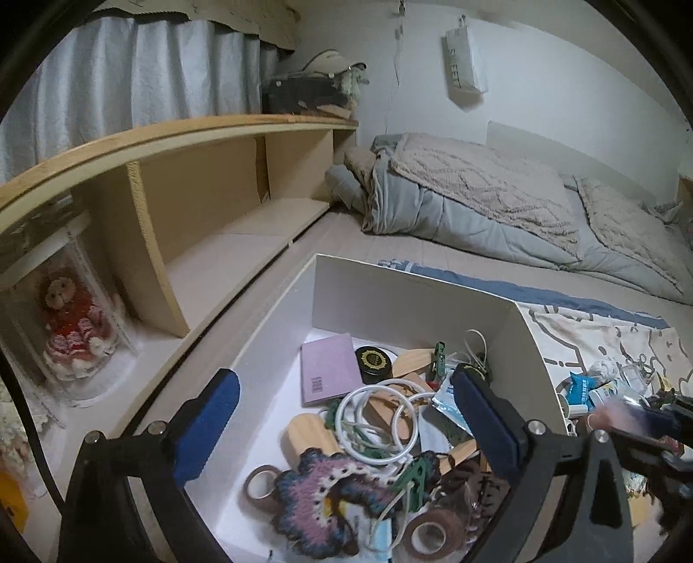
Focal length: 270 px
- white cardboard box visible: yes
